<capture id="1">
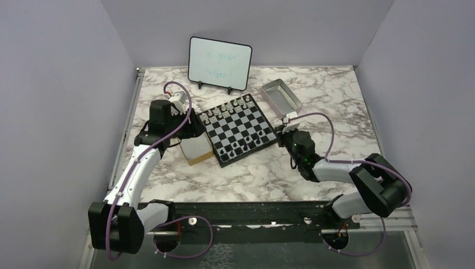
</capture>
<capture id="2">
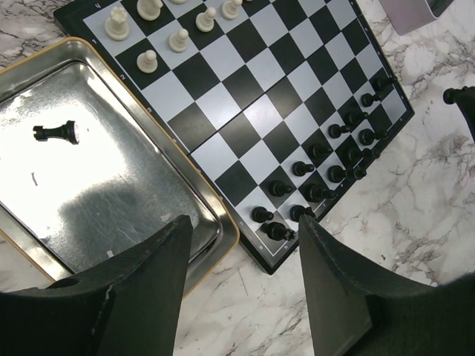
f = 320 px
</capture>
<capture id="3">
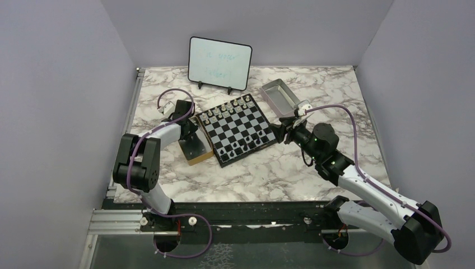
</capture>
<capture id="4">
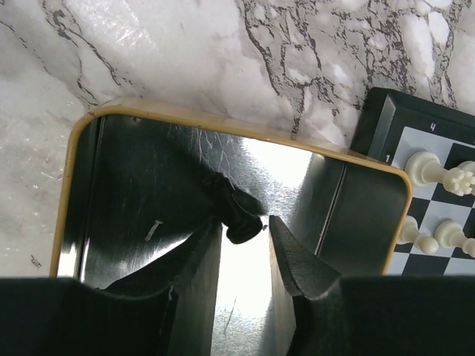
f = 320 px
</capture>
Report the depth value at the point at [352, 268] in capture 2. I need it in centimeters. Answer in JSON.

{"value_cm": 8.3}

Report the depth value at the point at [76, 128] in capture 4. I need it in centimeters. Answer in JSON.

{"value_cm": 8.2}

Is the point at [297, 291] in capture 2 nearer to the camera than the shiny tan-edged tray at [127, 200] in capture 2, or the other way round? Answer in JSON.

{"value": "shiny tan-edged tray at [127, 200] in capture 2"}

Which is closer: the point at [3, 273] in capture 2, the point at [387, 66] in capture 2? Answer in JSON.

{"value": "point at [3, 273] in capture 2"}

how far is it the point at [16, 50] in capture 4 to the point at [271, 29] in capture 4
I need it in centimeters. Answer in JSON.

{"value_cm": 9.5}

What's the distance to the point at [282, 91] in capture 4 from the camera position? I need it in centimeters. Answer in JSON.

{"value_cm": 14.4}

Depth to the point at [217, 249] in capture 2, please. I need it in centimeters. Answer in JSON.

{"value_cm": 28.6}

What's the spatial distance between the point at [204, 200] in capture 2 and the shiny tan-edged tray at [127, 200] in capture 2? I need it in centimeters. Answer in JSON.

{"value_cm": 6.5}

